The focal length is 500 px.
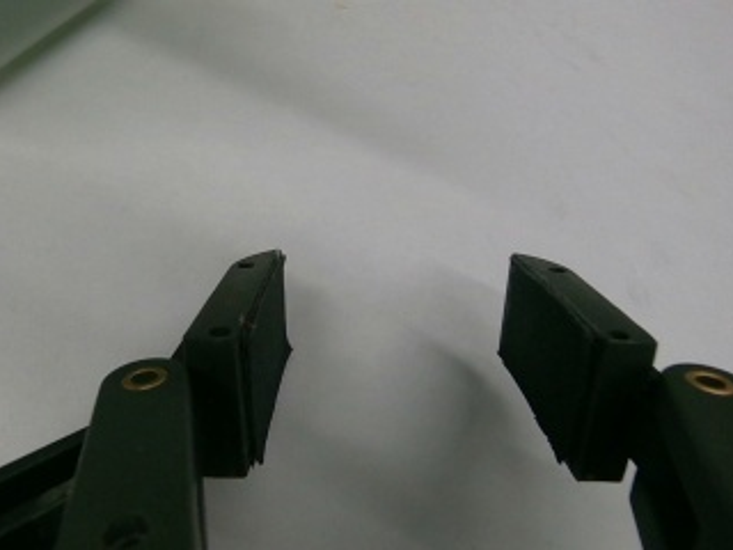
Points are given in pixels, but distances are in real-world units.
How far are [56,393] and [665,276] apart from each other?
15.7 cm

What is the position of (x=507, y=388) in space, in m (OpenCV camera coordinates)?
(0.032, 0.026, 0.114)

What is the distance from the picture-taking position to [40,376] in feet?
0.303

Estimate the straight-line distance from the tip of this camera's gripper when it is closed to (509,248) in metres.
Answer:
0.044

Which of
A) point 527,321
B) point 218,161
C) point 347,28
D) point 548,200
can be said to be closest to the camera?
point 527,321

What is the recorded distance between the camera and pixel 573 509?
4.06 inches

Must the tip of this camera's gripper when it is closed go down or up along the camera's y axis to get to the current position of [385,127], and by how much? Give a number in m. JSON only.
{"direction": "up", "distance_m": 0.052}

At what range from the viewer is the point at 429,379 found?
0.365 ft

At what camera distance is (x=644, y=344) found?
0.067m

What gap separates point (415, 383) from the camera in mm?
110

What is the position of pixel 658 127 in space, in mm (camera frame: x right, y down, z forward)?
(108, -55, 187)

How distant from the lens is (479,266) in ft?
0.432

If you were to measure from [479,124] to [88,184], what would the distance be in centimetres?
11.7

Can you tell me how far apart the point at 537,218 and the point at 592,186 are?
2.8cm

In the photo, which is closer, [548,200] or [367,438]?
[367,438]

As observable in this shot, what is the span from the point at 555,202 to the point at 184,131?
109 mm

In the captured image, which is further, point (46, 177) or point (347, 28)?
point (347, 28)

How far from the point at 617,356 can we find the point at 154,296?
0.089 meters

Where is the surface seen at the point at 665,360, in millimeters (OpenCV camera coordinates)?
(74, 21, 125)

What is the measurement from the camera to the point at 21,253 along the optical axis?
105 millimetres

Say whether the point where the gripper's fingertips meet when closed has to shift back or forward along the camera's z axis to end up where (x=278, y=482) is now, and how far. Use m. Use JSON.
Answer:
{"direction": "back", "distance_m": 0.020}

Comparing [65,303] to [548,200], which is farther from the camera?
[548,200]

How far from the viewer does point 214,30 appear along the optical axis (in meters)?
0.158

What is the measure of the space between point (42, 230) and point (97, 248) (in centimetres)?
1.3

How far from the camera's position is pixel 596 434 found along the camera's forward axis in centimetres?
7.2

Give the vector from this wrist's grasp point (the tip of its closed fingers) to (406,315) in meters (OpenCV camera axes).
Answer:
(0.004, 0.003, 0.006)

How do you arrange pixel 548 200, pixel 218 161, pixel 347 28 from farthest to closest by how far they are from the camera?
1. pixel 347 28
2. pixel 548 200
3. pixel 218 161
